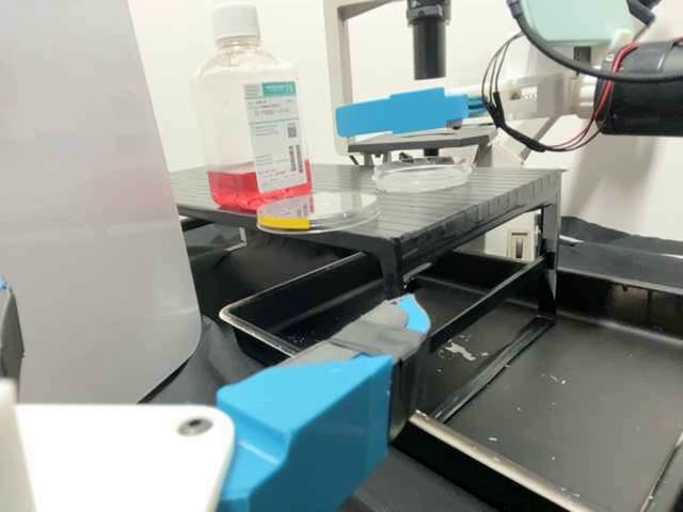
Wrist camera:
1. Which is nearer to us in this shot, point (480,366) or point (637,223)?
point (480,366)
2. Which is nearer to us in this shot, point (139,185) or point (641,146)?
point (139,185)
3. Which is nearer to us in this shot, point (100,303) or point (609,301)?
point (100,303)
4. Is the bottle near (253,108) more distant from the camera than 0.3 metres? Yes or no?
yes
5. What's the camera depth reading for point (100,160), in meters?
around 0.363 metres
6. Now find how far the bottle near (253,108) is from point (480,366). Measure in meters.
around 0.288 metres
7. What is the direct line distance between point (609,301) and point (637,223), in meters?
around 0.323 metres
